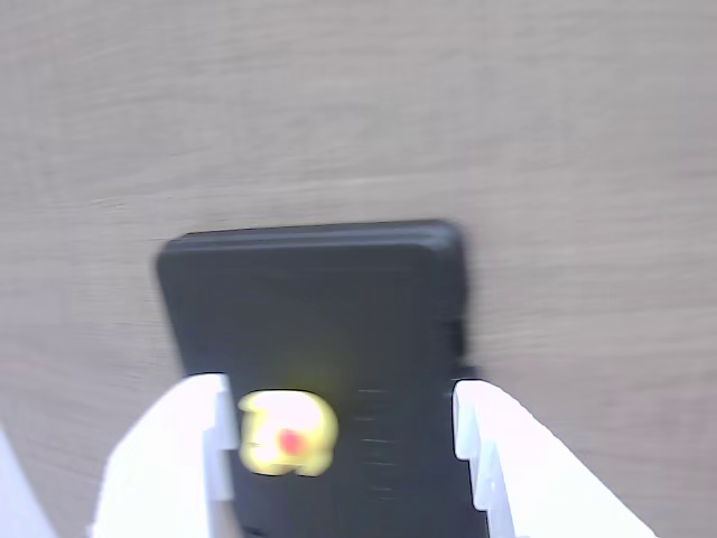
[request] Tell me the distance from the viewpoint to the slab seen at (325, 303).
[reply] 8.7 in or so.
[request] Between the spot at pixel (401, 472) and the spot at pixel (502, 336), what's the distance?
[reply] approx 2.8 in
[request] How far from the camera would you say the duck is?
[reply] 8.8 in from the camera.
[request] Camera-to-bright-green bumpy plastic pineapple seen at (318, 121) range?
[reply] I don't see the bright-green bumpy plastic pineapple anywhere in the frame.
